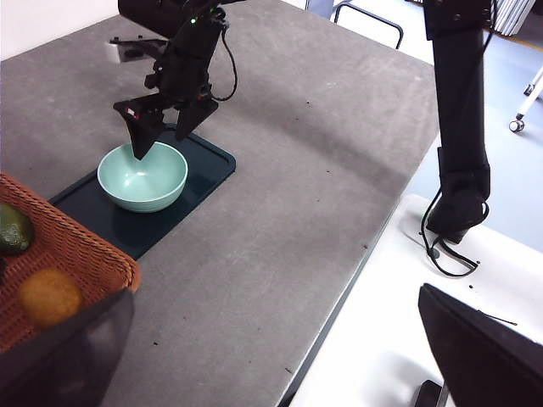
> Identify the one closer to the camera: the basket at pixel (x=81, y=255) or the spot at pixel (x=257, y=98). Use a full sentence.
Comparing how far the basket at pixel (x=81, y=255) and the spot at pixel (x=257, y=98) are from the camera, the nearer is the basket at pixel (x=81, y=255).
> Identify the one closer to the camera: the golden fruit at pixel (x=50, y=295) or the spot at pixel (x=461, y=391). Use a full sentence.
Comparing how far the golden fruit at pixel (x=50, y=295) and the spot at pixel (x=461, y=391) are from the camera, the nearer is the spot at pixel (x=461, y=391).
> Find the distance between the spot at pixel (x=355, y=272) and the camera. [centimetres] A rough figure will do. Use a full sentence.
The estimated depth of the spot at pixel (x=355, y=272) from the camera is 55 centimetres.
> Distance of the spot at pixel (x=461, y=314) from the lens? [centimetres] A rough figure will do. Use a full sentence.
The camera is separated from the spot at pixel (x=461, y=314) by 10 centimetres.
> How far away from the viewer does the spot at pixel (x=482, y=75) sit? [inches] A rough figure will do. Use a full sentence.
The camera sees the spot at pixel (x=482, y=75) at a depth of 18 inches.
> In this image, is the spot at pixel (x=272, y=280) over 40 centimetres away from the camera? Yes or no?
Yes.
